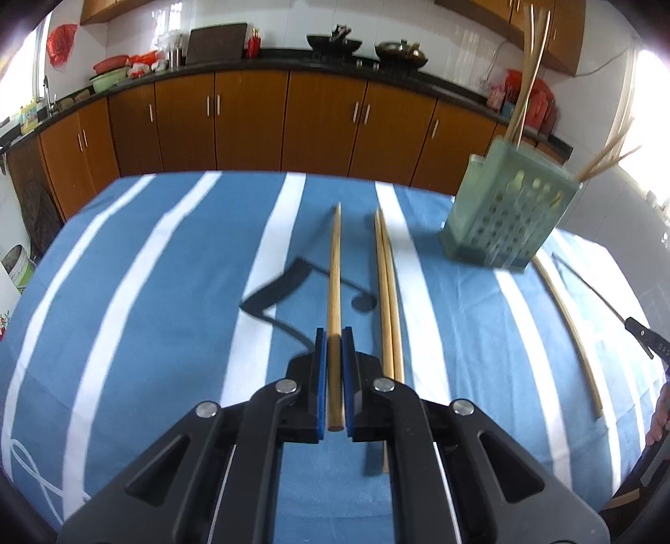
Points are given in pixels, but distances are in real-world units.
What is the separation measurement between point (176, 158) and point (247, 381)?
5.068 ft

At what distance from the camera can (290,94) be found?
3.334 feet

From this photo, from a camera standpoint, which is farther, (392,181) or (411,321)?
(392,181)

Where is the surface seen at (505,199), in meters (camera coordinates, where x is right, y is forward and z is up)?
(0.166, 0.202, 0.071)

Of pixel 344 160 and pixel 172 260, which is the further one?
pixel 344 160

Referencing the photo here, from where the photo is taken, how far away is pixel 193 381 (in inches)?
5.65

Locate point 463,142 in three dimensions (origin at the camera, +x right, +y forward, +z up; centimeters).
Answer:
(73.6, 119.7, 75.0)

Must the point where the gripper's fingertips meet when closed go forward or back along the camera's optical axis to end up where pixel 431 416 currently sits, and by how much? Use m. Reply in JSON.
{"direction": "back", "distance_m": 0.065}

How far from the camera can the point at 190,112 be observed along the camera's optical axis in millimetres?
1002

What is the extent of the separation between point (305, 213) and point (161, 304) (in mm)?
184

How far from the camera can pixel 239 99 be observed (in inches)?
39.46

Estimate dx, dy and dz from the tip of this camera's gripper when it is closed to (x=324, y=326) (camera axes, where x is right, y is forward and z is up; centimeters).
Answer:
(-0.7, 5.9, -0.5)

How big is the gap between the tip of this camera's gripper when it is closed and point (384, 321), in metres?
0.07

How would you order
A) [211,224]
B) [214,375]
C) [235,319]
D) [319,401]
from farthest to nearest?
[211,224], [235,319], [214,375], [319,401]

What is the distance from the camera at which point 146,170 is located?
120.6cm

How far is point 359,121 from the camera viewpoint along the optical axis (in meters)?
1.14

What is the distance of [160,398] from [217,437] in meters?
0.12

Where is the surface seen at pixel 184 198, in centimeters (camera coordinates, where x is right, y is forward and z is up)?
(-19.7, 28.7, 9.9)

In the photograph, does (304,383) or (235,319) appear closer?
(304,383)

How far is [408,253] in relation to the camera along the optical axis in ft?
0.86

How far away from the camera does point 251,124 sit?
1.11 m

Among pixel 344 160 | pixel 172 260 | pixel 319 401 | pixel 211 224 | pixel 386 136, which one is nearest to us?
pixel 319 401

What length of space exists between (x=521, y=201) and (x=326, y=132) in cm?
120.5

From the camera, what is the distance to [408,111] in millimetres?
1093

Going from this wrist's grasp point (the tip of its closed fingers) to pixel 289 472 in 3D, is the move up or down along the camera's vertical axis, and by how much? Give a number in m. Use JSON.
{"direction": "down", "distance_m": 0.082}

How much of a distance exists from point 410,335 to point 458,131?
142.5cm

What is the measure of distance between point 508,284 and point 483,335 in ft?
0.32
